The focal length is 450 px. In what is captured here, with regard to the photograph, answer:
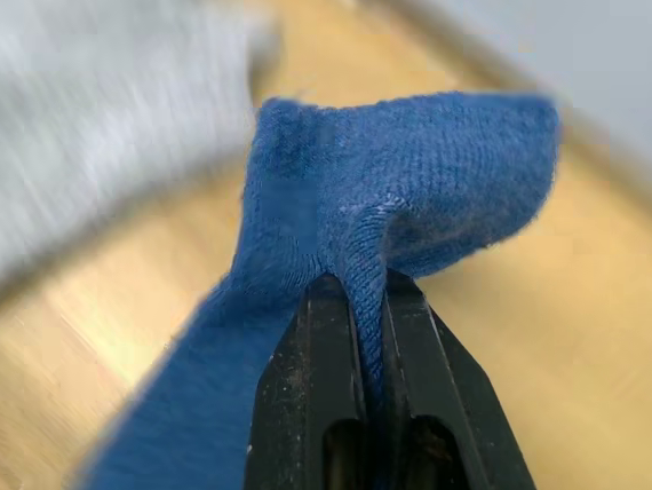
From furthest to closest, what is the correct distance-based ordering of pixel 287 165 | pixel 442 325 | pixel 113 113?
1. pixel 113 113
2. pixel 287 165
3. pixel 442 325

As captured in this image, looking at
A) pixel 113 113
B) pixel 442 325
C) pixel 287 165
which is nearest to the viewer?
pixel 442 325

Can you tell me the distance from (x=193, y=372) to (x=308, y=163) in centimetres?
6.1

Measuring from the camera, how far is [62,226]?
0.144 meters

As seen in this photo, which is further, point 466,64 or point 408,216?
point 466,64

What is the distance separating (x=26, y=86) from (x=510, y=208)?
165 millimetres

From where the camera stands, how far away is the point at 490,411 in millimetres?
62

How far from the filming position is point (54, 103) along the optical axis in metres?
0.153

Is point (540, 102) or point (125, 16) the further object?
point (125, 16)

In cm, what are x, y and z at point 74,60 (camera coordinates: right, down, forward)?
(-9.4, -6.9, 16.2)

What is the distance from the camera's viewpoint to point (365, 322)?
0.251 feet

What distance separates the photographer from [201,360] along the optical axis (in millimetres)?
115

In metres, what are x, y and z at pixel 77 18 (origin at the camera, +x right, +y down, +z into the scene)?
(-0.098, -0.089, 0.171)

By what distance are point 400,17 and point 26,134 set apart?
0.561 ft

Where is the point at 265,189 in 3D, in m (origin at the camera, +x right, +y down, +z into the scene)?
(-0.014, -0.013, 0.105)

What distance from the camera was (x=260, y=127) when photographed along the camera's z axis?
0.104 m

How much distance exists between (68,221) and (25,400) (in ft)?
0.193

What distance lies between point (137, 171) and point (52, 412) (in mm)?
83

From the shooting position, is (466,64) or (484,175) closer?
(484,175)

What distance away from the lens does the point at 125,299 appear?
0.509ft

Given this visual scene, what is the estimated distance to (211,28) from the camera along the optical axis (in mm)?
180

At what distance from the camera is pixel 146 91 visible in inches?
6.36

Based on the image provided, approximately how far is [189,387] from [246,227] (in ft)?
0.145
